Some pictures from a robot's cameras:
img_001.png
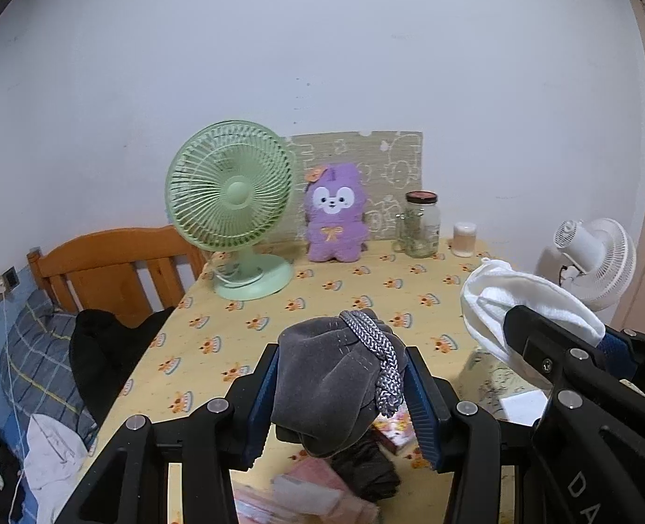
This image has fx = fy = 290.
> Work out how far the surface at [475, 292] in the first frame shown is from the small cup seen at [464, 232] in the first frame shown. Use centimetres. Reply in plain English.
The small cup seen at [464, 232] in the first frame shown lies at a distance from the surface at [475, 292] in the first frame shown of about 55.4 centimetres.
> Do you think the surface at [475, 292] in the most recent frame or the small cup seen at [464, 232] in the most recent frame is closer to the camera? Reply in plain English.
From the camera's viewpoint, the closer of the surface at [475, 292] in the most recent frame and the small cup seen at [464, 232] in the most recent frame is the surface at [475, 292] in the most recent frame.
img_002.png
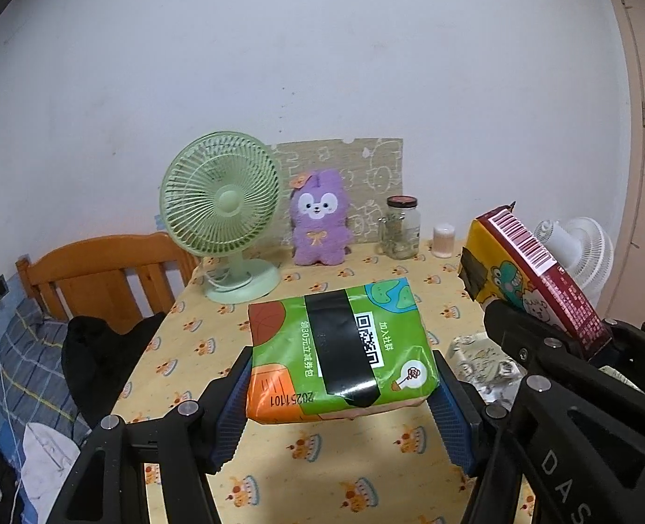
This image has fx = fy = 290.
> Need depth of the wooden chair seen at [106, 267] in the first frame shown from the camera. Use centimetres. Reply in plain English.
The camera sees the wooden chair seen at [106, 267] in the first frame shown at a depth of 76.6 centimetres.
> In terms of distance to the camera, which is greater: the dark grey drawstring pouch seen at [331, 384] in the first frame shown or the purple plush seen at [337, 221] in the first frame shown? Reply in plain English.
Between the dark grey drawstring pouch seen at [331, 384] in the first frame shown and the purple plush seen at [337, 221] in the first frame shown, the one lying at greater depth is the purple plush.
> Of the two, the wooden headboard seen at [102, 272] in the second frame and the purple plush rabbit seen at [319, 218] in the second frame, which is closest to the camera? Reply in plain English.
Of the two, the wooden headboard seen at [102, 272] in the second frame and the purple plush rabbit seen at [319, 218] in the second frame, the one nearest the camera is the purple plush rabbit.
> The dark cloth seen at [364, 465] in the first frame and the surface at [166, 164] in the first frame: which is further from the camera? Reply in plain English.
From the camera's viewpoint, the farther of the dark cloth seen at [364, 465] in the first frame and the surface at [166, 164] in the first frame is the surface at [166, 164] in the first frame.
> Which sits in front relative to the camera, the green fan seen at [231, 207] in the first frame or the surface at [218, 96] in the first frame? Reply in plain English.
In the depth comparison of the green fan seen at [231, 207] in the first frame and the surface at [218, 96] in the first frame, the closer one is the green fan seen at [231, 207] in the first frame.
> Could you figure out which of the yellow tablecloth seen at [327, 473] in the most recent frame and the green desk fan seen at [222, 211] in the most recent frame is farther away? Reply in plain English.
Of the yellow tablecloth seen at [327, 473] in the most recent frame and the green desk fan seen at [222, 211] in the most recent frame, the one sitting further away is the green desk fan.
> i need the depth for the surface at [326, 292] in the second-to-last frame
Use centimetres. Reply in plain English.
The distance between the camera and the surface at [326, 292] in the second-to-last frame comes out to 53.9 centimetres.
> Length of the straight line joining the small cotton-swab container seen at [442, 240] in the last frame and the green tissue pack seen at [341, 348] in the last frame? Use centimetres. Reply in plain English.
The segment joining the small cotton-swab container seen at [442, 240] in the last frame and the green tissue pack seen at [341, 348] in the last frame has a length of 62.6 centimetres.
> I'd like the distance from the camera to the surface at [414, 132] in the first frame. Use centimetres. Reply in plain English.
As far as I can tell, the surface at [414, 132] in the first frame is 62.7 centimetres from the camera.
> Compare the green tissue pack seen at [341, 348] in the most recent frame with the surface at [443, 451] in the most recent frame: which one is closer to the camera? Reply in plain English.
Comparing the green tissue pack seen at [341, 348] in the most recent frame with the surface at [443, 451] in the most recent frame, the nearer to the camera is the green tissue pack seen at [341, 348] in the most recent frame.
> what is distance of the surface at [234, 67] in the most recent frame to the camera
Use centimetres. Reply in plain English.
From where the picture was taken, the surface at [234, 67] in the most recent frame is about 57.4 centimetres away.
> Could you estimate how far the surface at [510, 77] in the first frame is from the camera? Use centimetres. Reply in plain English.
The surface at [510, 77] in the first frame lies at roughly 53.0 centimetres from the camera.
